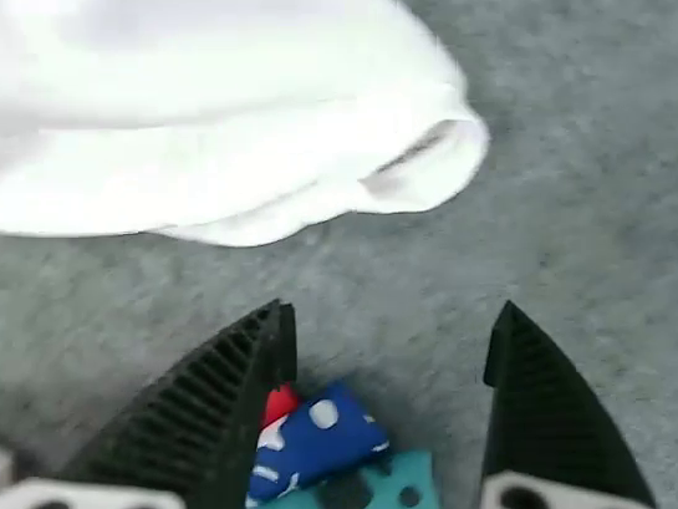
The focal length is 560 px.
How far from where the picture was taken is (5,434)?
25.8 cm

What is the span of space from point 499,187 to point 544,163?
1.9 centimetres

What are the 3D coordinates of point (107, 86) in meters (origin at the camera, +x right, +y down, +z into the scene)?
(-0.081, -0.059, 0.197)

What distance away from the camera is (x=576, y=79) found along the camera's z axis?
20.6cm

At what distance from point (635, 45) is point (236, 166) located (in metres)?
0.150

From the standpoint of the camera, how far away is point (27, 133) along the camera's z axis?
0.203 meters

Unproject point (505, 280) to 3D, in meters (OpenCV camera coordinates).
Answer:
(0.070, 0.011, 0.240)

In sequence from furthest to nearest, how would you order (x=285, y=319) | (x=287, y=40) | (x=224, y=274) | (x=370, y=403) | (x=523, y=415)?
1. (x=370, y=403)
2. (x=224, y=274)
3. (x=287, y=40)
4. (x=285, y=319)
5. (x=523, y=415)

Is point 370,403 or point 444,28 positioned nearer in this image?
point 444,28

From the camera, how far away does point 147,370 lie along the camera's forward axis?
24.9cm

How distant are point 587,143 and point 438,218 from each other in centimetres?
6.2

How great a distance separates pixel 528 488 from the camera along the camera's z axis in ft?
0.255

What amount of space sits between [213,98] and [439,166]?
8.8cm

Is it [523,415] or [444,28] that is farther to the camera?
[444,28]

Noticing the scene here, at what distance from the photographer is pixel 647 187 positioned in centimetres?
22.8

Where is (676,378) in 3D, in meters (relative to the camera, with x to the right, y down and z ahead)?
(0.158, 0.058, 0.270)

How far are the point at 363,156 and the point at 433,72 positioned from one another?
0.039 m

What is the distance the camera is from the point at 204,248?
22.6 centimetres

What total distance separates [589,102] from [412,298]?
101 mm

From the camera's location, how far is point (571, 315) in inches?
9.83

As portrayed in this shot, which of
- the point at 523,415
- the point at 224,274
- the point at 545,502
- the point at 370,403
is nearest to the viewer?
the point at 545,502

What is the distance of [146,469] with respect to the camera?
0.084 metres

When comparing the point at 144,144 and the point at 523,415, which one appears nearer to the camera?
the point at 523,415
